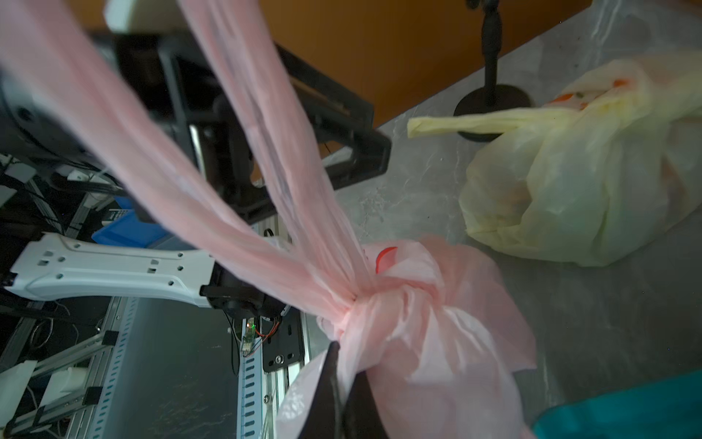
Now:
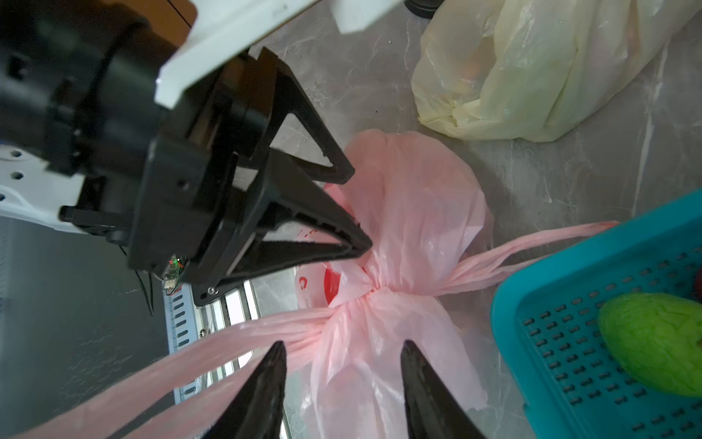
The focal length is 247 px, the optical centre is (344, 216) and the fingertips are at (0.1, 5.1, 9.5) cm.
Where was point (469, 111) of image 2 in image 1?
[511, 234]
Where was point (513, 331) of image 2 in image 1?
out of view
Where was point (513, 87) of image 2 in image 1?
[547, 225]
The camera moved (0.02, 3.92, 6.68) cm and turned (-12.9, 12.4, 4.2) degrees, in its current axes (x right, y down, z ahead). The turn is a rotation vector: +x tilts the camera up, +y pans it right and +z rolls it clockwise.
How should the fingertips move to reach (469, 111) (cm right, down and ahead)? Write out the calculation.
In image 1: (511, 234)
Lens distortion: small, but non-square pixels can throw off triangulation
Estimated depth ≈ 24.9 cm
Right of the camera ≈ 12.6 cm
Down from the camera ≈ -9.8 cm
Offset = (right, down, depth) − fingertips = (12.6, -9.8, 24.9) − (0.1, 5.1, 9.5) = (12.5, -14.9, 15.4) cm
Would closing now pinch that exact spot? no
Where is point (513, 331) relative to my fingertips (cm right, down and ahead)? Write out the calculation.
In image 1: out of view, so can't triangulate
Estimated depth ≈ 16.0 cm
Right of the camera ≈ 11.0 cm
Down from the camera ≈ 7.0 cm
Offset = (right, down, depth) − fingertips = (11.0, 7.0, 16.0) − (0.1, 5.1, 9.5) = (10.9, 1.9, 6.5) cm
Would closing now pinch that exact spot? no
